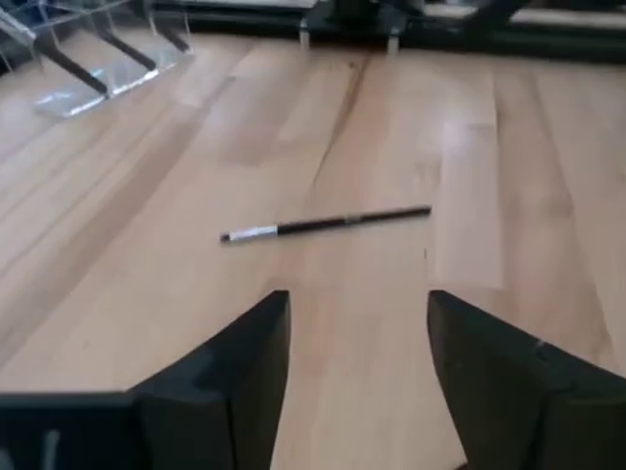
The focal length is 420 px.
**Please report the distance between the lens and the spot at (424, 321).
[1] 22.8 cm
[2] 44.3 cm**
1

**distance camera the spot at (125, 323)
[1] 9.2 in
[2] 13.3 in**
1

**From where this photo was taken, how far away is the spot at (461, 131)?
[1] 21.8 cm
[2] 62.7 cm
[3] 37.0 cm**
3

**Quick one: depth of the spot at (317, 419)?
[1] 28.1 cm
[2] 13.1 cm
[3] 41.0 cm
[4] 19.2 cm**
4

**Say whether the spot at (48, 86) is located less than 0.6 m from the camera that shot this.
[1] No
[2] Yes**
2

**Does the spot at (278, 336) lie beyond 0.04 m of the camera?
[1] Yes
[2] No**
1

